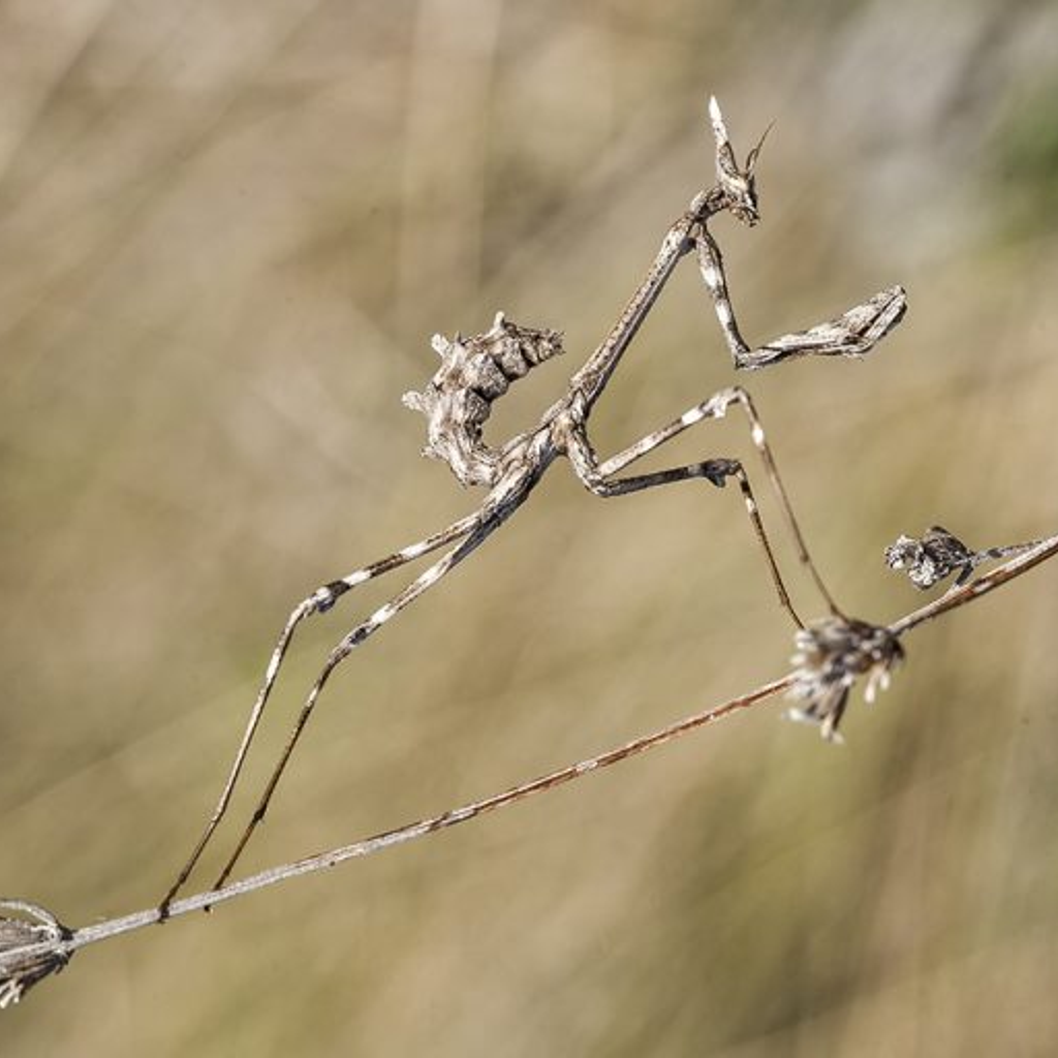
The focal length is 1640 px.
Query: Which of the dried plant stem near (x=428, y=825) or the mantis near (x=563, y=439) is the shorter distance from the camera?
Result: The dried plant stem
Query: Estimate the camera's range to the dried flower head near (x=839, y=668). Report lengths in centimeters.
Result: 9.7 cm
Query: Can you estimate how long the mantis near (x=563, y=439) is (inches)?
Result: 2.9 in
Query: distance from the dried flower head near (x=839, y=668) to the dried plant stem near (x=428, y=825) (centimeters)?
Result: 2.7 cm
